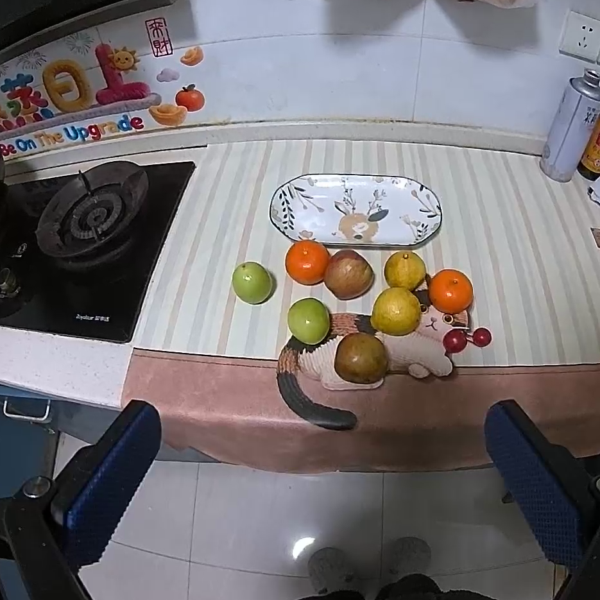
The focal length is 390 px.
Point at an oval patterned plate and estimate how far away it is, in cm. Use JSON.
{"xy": [331, 208], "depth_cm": 64.7}
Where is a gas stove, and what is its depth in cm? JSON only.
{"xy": [67, 264], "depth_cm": 60.9}
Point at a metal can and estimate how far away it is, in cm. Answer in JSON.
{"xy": [584, 98], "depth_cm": 52.6}
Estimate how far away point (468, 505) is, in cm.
104.4
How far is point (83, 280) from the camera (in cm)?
59.5
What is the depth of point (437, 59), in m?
0.60
